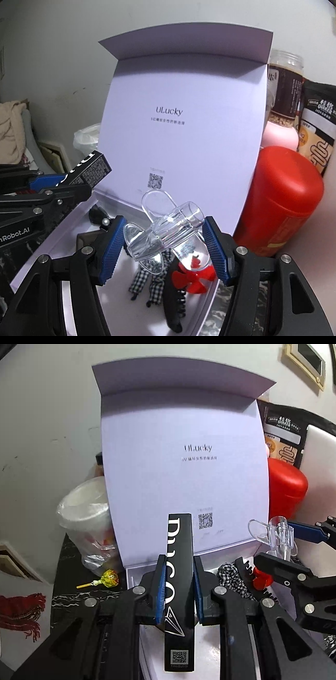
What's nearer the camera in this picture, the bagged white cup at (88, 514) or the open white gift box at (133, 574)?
bagged white cup
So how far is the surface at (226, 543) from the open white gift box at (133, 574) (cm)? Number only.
13
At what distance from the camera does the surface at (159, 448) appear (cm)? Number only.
17
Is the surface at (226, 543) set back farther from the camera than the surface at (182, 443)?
Yes.
